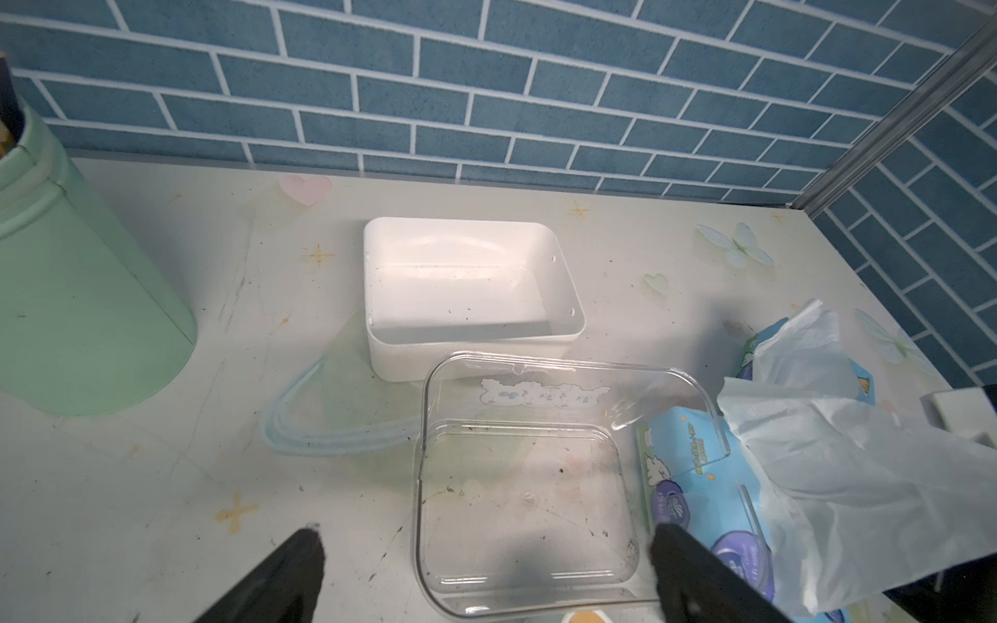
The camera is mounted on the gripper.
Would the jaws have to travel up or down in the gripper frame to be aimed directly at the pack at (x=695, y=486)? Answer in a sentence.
To aim directly at the pack at (x=695, y=486), the end effector must shift, in its own frame, down.
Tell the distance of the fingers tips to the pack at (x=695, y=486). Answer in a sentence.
Measured from the fingertips, the pack at (x=695, y=486) is 8.1 inches away.
